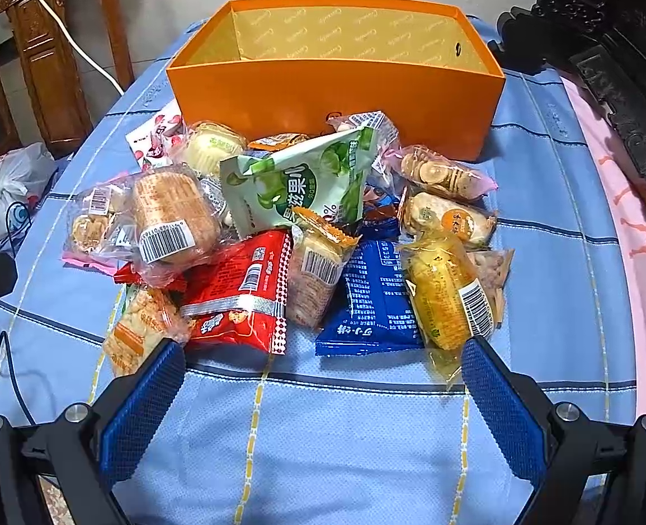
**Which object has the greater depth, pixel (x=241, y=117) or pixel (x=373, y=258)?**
pixel (x=241, y=117)

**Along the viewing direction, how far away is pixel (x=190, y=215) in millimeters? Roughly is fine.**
approx. 219mm

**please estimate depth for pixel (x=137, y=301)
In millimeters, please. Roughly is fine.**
approx. 218mm

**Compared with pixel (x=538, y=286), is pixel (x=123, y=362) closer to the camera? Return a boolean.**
true

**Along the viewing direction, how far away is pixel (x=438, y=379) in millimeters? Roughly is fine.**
approx. 243mm

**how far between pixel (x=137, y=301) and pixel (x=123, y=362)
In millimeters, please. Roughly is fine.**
approx. 49mm

